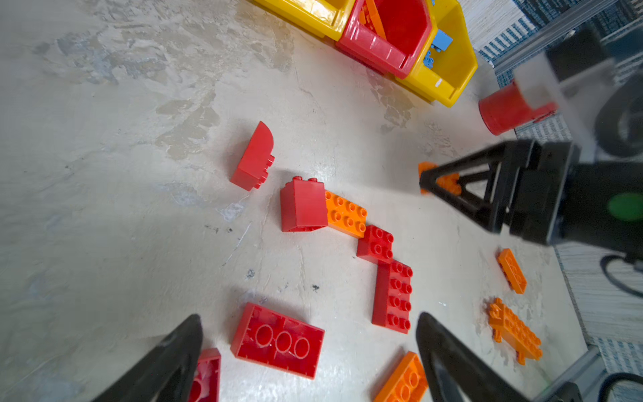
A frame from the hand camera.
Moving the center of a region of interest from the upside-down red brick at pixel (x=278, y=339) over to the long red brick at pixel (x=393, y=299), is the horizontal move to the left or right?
right
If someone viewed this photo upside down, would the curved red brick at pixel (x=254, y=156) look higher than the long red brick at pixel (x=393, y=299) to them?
no
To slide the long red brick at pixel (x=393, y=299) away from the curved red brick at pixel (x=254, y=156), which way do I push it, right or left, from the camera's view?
right
